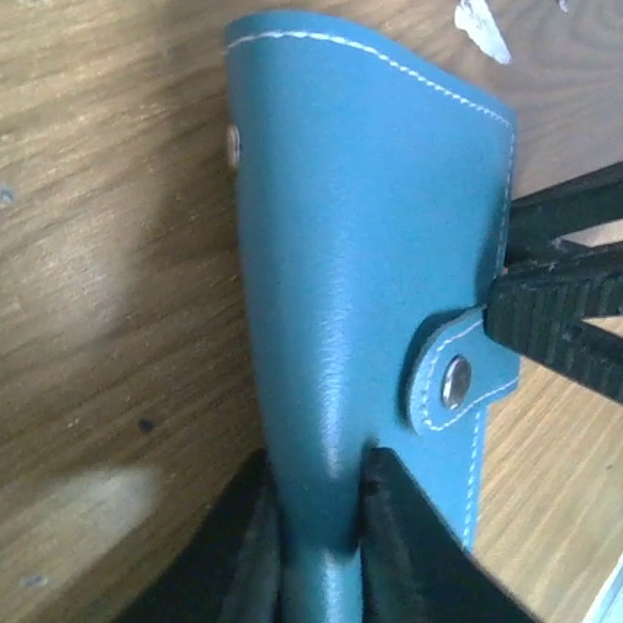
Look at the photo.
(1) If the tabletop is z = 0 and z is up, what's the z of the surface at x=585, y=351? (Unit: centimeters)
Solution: 3cm
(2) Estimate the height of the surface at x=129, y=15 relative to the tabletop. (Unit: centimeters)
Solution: 0cm
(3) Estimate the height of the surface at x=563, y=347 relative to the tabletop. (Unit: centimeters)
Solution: 3cm
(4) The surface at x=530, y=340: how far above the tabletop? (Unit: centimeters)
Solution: 2cm
